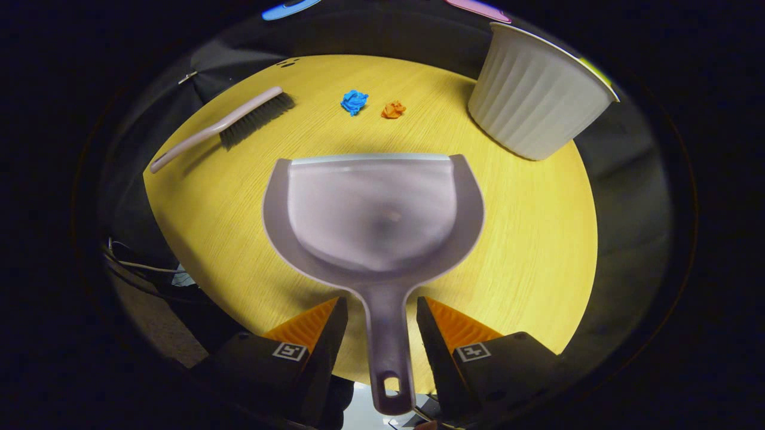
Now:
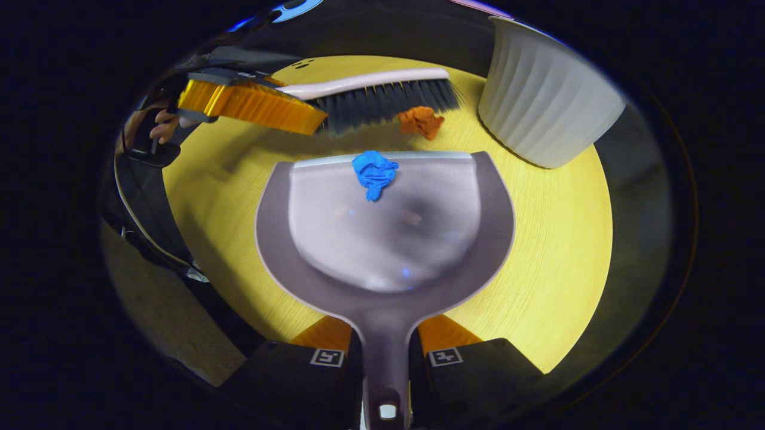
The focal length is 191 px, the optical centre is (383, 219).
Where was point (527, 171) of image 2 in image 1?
[515, 163]
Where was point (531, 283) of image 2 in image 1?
[529, 258]
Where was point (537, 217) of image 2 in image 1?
[527, 202]
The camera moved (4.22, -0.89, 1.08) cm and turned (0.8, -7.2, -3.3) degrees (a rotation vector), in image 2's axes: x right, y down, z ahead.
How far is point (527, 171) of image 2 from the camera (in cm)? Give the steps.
In image 1: (515, 163)
Lens distortion: too large to triangulate
Depth by eye ≈ 19.0 cm
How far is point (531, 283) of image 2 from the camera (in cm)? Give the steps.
In image 1: (529, 258)
Lens distortion: too large to triangulate
Depth by eye ≈ 14.3 cm
